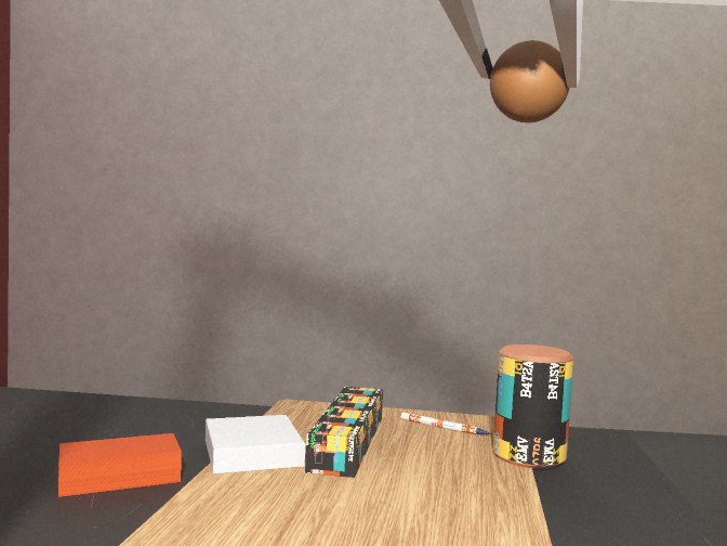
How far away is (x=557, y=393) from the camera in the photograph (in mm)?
626

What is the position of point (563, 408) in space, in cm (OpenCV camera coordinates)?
(19.5, 13.2, 63.1)

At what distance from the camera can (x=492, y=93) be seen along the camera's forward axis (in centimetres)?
54.7

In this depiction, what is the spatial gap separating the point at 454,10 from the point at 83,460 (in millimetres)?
464

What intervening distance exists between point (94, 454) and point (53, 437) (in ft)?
0.49

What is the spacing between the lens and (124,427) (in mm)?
719

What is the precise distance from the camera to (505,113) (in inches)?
21.56

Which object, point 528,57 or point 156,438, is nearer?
point 528,57

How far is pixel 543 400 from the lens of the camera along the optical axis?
0.62 meters

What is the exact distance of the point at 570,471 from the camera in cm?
63.3

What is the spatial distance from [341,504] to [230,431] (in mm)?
154

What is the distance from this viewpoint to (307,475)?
598 mm

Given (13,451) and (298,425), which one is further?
(298,425)

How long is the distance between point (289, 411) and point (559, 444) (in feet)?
1.06

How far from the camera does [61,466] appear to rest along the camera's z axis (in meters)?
0.54

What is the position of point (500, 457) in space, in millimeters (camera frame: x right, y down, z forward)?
(138, 185, 652)

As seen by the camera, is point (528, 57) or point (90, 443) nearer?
point (528, 57)
